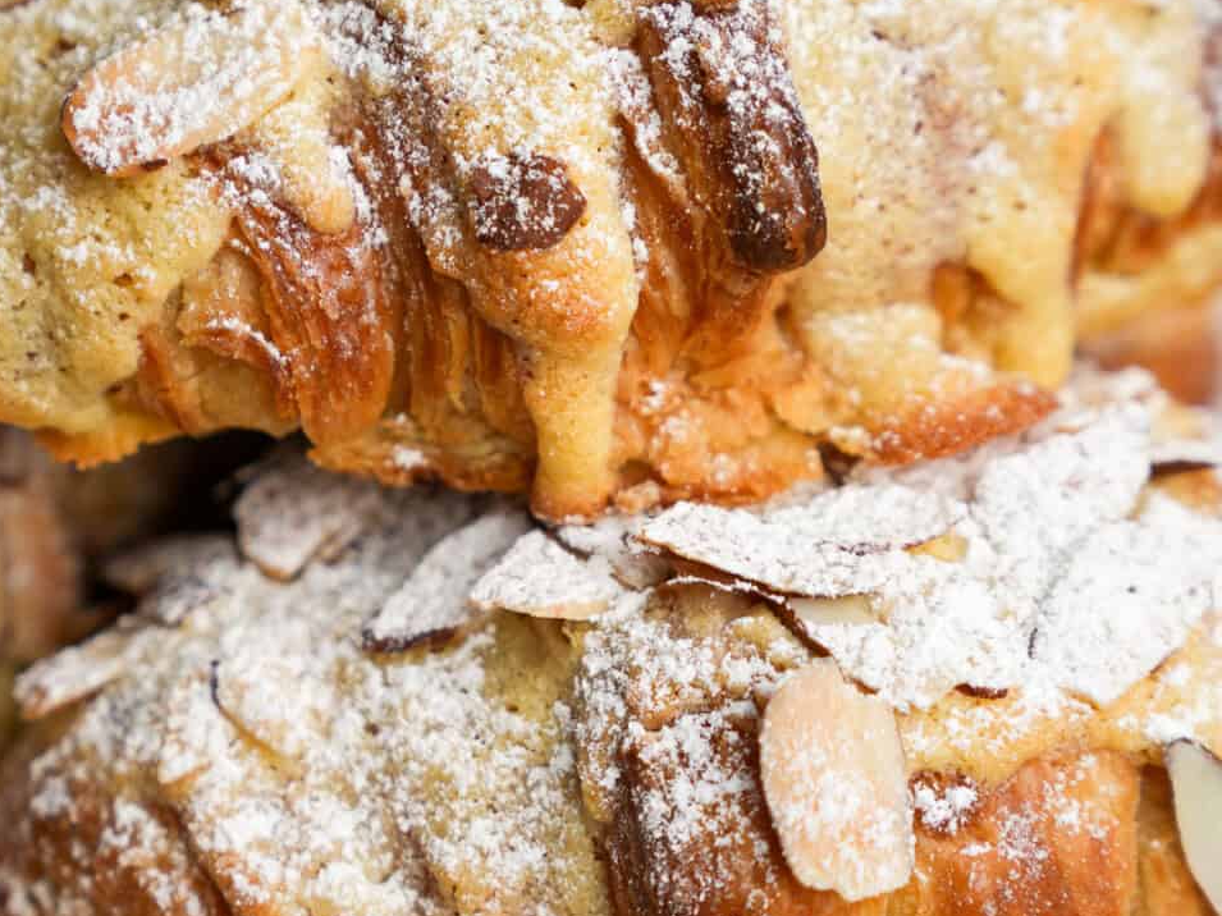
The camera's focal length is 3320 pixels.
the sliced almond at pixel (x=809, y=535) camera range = 27.0cm.
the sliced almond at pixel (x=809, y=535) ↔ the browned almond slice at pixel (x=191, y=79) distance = 6.2cm.
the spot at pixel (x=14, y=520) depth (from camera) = 31.1cm.
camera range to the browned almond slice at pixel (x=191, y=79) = 26.5cm.
